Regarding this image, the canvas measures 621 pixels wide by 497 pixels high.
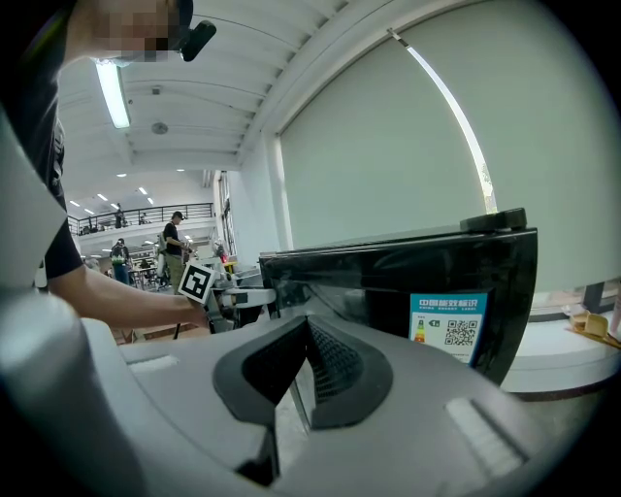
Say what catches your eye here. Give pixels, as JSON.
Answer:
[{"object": "fridge", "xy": [388, 277]}]

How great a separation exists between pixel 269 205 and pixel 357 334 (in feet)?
6.46

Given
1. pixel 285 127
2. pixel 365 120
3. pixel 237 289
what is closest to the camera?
pixel 237 289

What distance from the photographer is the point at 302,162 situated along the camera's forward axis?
1.59 meters

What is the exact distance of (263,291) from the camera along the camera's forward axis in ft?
0.86

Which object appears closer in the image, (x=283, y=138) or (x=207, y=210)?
(x=283, y=138)

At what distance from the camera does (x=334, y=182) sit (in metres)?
1.32

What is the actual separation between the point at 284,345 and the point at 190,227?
526.4 cm

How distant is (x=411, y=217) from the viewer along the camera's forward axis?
2.884 feet

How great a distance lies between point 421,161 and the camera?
75.2cm

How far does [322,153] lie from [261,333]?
64.37 inches

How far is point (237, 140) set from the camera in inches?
86.58

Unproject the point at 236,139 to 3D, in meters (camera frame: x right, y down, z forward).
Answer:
(-1.311, -1.914, 2.165)

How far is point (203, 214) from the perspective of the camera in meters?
4.07

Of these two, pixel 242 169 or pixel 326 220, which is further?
pixel 242 169

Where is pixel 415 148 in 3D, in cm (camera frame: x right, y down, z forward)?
(72.6, -65.6, 75.6)

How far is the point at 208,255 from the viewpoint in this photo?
9.224 ft

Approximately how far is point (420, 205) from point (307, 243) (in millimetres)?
1186
